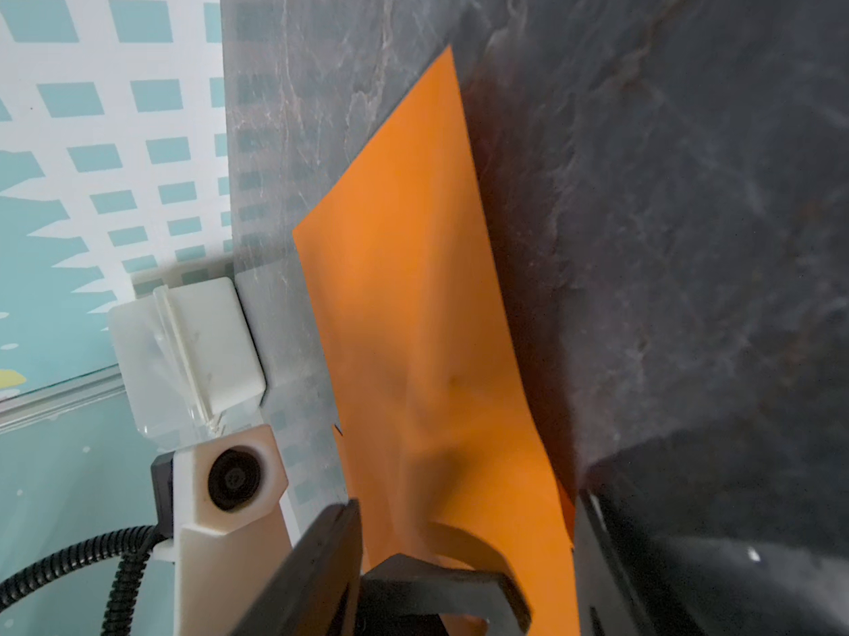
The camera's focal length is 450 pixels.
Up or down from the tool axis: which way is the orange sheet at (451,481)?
down
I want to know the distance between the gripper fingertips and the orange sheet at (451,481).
approx. 58 mm
